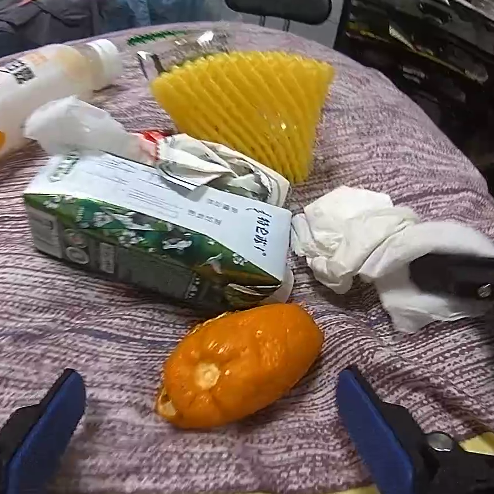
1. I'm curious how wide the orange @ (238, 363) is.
Around 37 millimetres, I'd say.
